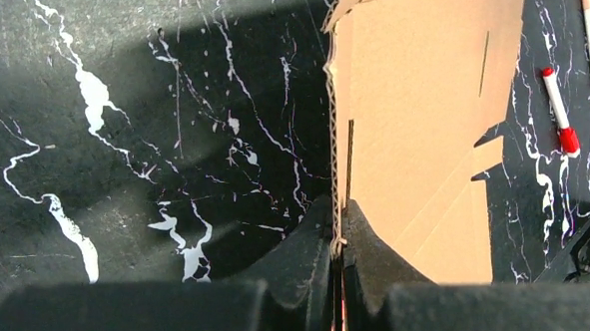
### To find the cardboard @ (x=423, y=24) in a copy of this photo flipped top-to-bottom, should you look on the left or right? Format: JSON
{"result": "right"}

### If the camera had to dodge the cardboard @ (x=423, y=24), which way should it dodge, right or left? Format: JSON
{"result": "left"}

